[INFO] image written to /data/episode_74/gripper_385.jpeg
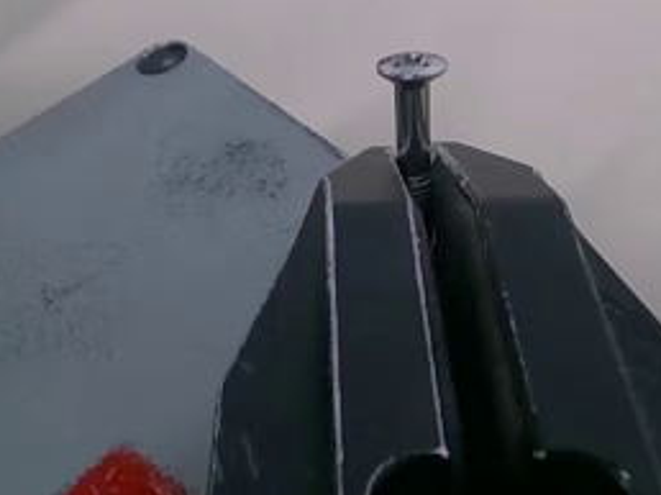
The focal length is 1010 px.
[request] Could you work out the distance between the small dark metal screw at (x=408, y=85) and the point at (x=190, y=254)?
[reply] 42mm
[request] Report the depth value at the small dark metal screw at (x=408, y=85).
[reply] 101mm
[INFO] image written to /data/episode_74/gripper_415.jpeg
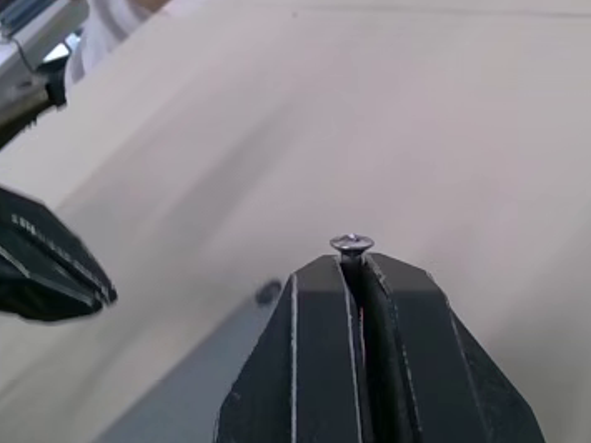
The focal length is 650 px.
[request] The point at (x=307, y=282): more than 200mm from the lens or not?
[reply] no
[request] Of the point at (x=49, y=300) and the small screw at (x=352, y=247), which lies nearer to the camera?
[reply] the small screw at (x=352, y=247)
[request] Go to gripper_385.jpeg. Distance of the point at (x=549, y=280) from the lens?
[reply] 70mm
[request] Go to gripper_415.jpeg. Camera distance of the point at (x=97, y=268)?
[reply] 176mm
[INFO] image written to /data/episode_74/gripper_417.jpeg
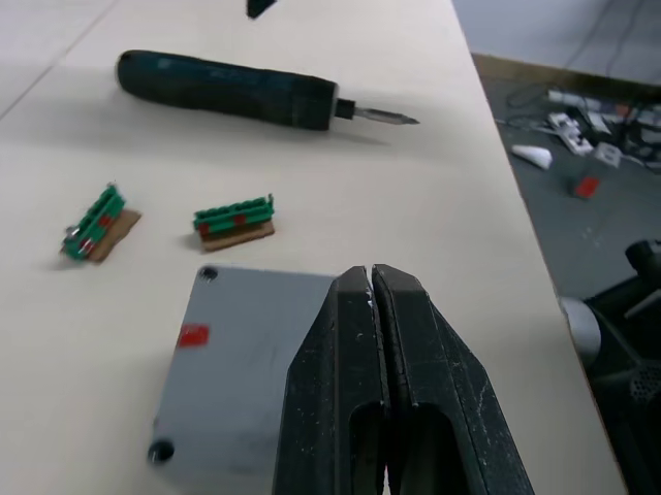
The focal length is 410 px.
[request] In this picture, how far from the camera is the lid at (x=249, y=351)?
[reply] 143mm
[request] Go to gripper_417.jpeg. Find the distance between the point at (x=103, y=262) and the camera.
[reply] 231mm
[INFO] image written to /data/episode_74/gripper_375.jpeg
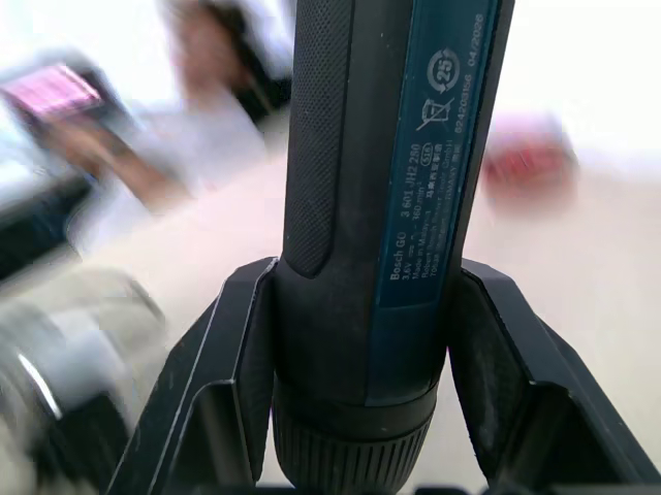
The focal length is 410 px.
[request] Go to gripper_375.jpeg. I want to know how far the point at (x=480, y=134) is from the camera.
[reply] 64mm
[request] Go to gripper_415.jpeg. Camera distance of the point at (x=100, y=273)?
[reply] 175mm
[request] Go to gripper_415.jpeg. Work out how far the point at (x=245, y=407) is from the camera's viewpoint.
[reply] 66mm
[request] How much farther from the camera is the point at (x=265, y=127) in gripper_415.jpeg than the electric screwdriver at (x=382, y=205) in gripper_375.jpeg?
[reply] 312mm
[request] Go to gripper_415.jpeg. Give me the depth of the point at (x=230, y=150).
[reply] 380mm
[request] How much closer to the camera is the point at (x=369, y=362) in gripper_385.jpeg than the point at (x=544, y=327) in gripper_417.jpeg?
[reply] 171mm
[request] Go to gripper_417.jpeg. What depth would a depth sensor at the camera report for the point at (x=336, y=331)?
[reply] 67mm
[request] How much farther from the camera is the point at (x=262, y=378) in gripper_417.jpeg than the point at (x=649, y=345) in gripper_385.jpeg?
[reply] 68mm
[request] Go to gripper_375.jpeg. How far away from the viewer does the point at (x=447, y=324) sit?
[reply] 79mm
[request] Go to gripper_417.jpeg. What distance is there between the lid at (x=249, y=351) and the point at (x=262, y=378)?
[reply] 11mm
